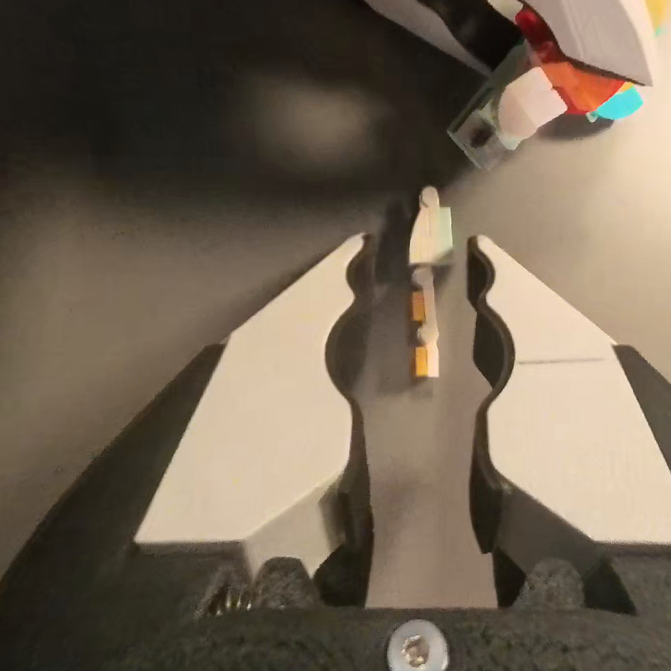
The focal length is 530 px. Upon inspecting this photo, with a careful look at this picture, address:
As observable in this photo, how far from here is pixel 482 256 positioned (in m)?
0.118

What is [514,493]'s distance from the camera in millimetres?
68

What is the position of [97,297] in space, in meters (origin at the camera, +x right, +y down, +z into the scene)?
(-0.062, -0.012, 0.156)

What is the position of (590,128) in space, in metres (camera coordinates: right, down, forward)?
(0.083, -0.068, 0.154)

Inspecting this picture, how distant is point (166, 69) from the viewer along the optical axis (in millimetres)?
156

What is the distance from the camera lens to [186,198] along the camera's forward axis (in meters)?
0.156

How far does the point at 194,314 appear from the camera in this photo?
156 millimetres

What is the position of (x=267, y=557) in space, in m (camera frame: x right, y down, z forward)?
(-0.007, 0.026, 0.069)

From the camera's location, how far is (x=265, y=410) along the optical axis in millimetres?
86

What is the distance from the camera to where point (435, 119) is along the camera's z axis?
155 millimetres

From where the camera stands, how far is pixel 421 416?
6.08 inches

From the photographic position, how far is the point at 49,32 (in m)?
0.157
